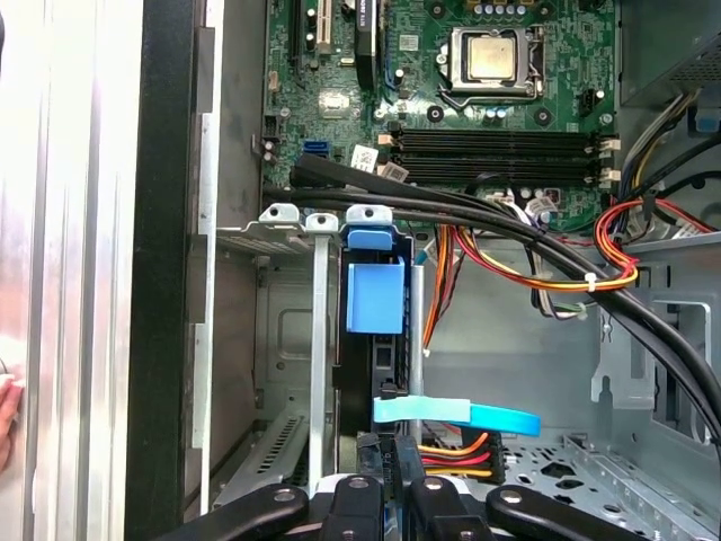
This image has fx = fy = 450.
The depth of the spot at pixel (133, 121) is 33.2 cm.
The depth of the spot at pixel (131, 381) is 15.1 cm.
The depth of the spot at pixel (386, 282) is 16.7 cm.
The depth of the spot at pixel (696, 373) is 19.6 cm.
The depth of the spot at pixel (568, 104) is 30.8 cm.
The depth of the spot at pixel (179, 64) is 15.4 cm.
